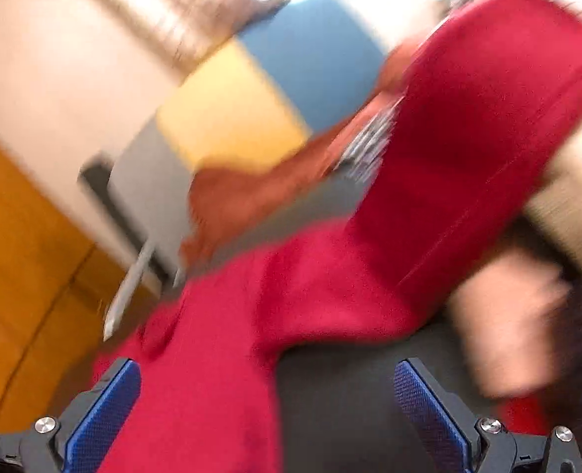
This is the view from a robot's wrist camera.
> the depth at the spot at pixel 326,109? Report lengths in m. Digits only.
0.863
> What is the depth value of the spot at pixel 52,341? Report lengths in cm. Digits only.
95.0
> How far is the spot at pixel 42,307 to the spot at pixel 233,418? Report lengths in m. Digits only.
1.311
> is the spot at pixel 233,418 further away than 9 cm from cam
Yes
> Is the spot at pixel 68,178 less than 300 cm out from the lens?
Yes
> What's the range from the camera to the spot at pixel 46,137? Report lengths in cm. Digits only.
112.4
